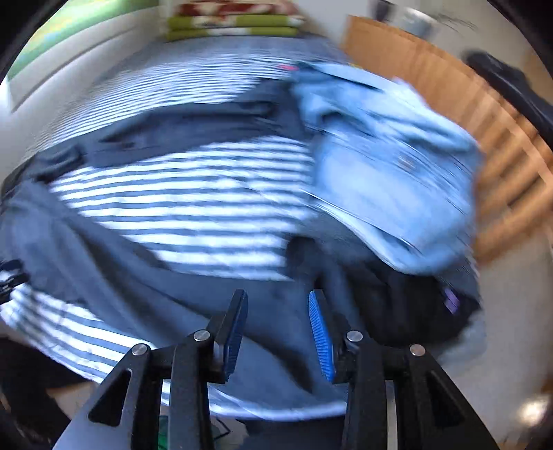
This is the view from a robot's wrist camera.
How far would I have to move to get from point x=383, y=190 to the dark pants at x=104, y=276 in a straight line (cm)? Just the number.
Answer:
34.8
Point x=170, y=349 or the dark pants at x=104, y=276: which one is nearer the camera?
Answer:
point x=170, y=349
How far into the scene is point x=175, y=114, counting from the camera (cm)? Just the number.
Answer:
30.2
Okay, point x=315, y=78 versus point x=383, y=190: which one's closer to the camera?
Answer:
point x=383, y=190
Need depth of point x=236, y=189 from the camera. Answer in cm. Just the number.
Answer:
27.9
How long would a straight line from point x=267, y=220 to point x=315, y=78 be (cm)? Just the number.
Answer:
28.5
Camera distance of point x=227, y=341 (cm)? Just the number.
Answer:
7.3
